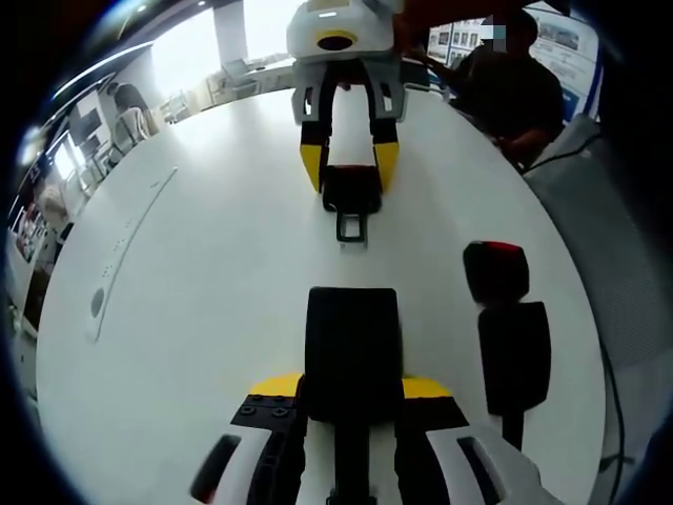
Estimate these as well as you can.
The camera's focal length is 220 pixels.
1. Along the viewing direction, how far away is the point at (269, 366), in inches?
5.1 inches
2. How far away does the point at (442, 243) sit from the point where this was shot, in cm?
17.7 centimeters
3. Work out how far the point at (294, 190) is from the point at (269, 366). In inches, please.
6.6 inches
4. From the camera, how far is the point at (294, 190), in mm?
214 millimeters
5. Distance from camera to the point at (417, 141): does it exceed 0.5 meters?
no
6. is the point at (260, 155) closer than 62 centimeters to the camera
yes
